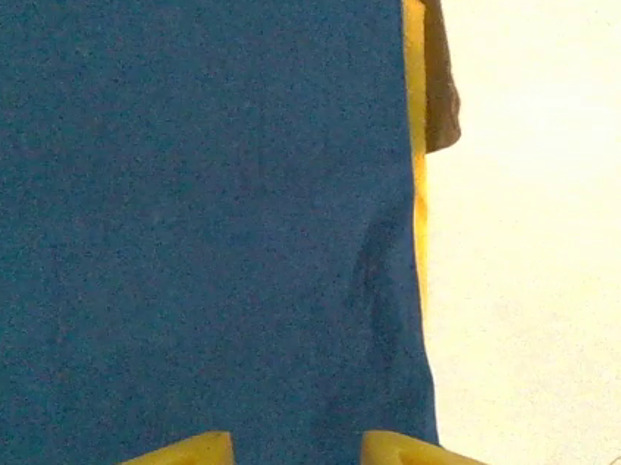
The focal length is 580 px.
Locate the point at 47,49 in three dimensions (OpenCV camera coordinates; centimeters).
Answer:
(-6.1, -4.2, 13.2)

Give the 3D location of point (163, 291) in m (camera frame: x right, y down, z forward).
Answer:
(-0.036, 0.014, 0.140)

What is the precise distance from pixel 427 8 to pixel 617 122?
4.26 inches

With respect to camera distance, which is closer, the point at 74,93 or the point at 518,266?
the point at 74,93

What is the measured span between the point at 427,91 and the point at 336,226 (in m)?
0.039

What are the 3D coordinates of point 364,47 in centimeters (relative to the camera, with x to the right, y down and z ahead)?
(1.3, -4.4, 13.8)

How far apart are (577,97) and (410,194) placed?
0.093 metres

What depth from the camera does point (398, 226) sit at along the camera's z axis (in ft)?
0.492

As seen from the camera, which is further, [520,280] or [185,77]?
[520,280]

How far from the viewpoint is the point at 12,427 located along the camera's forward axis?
135 millimetres

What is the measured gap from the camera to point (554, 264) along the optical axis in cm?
20.3

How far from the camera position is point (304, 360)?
145 millimetres

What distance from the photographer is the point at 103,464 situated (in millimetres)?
138

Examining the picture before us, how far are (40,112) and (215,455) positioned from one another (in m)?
0.094

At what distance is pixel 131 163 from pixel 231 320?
45 millimetres

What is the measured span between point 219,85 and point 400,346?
0.080m

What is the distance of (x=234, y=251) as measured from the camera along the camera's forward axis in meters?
0.142

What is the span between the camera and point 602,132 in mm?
205

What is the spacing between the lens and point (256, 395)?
0.470ft

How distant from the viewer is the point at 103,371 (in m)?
0.138

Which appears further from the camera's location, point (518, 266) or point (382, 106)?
point (518, 266)
